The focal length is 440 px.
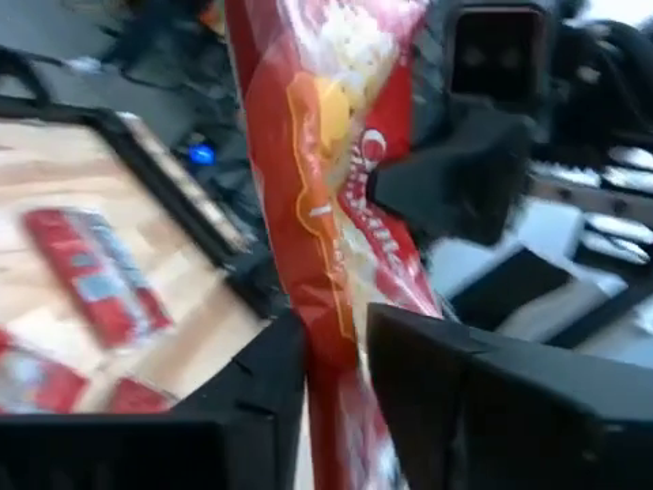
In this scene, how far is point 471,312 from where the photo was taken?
12.248 ft

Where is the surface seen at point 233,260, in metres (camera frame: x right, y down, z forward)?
(-0.156, 0.026, 0.725)

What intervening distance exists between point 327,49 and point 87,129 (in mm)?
665

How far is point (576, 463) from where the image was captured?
0.037 meters

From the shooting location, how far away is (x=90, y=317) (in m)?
0.402

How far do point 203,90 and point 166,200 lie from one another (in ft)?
14.405

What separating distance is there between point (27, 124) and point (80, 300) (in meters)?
0.294

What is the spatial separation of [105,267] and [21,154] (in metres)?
0.184

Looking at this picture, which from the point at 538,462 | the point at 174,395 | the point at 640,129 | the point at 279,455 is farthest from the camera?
the point at 174,395

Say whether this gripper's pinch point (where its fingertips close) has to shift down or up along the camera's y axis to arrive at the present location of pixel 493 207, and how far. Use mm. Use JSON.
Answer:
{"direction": "up", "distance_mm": 38}

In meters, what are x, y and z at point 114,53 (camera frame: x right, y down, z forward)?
(-1.752, -1.583, 3.513)

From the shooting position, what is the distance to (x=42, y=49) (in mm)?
2877

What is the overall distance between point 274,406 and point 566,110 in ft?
0.855

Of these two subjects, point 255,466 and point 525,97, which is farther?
point 525,97

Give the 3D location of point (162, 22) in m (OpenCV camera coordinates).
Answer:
(-1.380, -1.870, 3.601)

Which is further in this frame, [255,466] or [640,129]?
[640,129]

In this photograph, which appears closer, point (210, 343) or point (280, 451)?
point (280, 451)

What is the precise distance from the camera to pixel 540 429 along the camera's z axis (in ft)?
0.118

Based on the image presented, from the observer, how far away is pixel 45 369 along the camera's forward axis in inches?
12.69

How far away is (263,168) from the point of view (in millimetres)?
110

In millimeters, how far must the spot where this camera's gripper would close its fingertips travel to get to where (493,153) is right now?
135

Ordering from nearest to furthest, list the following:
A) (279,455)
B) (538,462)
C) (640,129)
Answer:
(538,462) < (279,455) < (640,129)

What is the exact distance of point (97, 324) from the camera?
1.316 feet

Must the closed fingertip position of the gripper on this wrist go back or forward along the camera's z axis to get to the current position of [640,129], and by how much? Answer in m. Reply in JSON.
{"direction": "forward", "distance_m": 0.138}

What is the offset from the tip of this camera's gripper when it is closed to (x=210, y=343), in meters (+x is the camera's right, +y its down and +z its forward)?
(-0.150, 0.105, 0.440)

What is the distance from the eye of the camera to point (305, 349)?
0.299 ft

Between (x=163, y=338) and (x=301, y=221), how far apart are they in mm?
428
